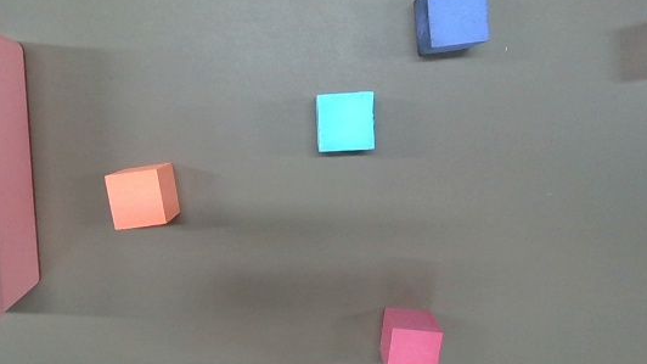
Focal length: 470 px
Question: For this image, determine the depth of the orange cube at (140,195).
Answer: 518 millimetres

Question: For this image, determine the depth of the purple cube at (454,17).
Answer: 471 millimetres

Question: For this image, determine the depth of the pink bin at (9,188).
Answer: 524 millimetres

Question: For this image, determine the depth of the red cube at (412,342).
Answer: 541 millimetres

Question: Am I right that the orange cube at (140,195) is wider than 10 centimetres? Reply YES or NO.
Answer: NO

